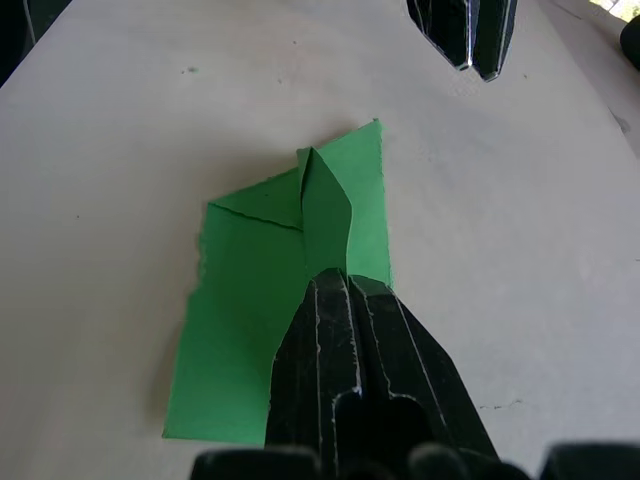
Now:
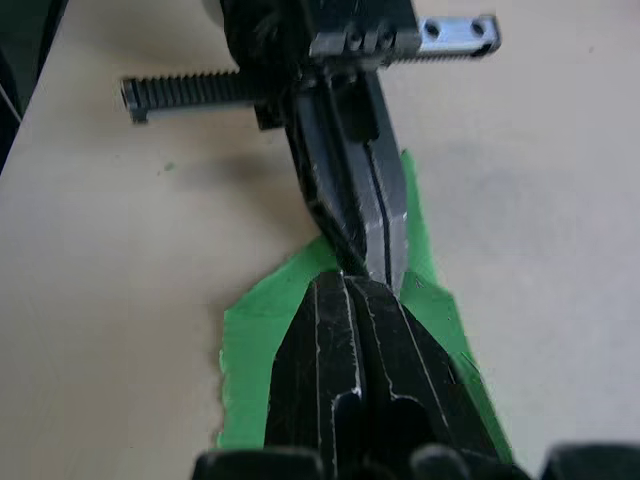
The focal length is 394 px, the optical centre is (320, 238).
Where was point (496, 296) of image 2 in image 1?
[423, 246]
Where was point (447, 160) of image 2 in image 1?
[411, 145]
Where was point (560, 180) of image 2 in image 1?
[495, 189]
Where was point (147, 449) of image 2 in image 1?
[111, 249]
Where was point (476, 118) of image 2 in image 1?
[442, 125]
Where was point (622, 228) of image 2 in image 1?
[532, 237]
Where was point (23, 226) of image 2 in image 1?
[50, 61]
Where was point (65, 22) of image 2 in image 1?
out of view
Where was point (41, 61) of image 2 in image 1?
out of view
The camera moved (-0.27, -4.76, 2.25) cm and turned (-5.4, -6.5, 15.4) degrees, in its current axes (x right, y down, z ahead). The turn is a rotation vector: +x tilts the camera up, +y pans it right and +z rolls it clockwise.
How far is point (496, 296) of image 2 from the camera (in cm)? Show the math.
Same point in image 1: (423, 246)
Lens distortion: small
Corrected for the turn = (423, 246) rotated by (5.4, 6.5, -15.4) degrees = (466, 174)
Disparity in y = 174 − 296 = -122 px
Pixels from centre = 174 − 238 = -64 px
Depth = (focal length × move down − pixels from centre × move ahead) ÷ disparity = (394 × (-4.76) − (-64) × 2.25) ÷ (-122) = (-1875.44 − (-144)) ÷ (-122) = -1731.44 ÷ (-122) = 14.2 cm
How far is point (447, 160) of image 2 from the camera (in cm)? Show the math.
Same point in image 1: (411, 145)
Lens distortion: small
Corrected for the turn = (411, 145) rotated by (5.4, 6.5, -15.4) degrees = (427, 73)
Disparity in y = 73 − 160 = -87 px
Pixels from centre = 73 − 238 = -165 px
Depth = (focal length × move down − pixels from centre × move ahead) ÷ disparity = (394 × (-4.76) − (-165) × 2.25) ÷ (-87) = (-1875.44 − (-371.25)) ÷ (-87) = -1504.19 ÷ (-87) = 17.3 cm
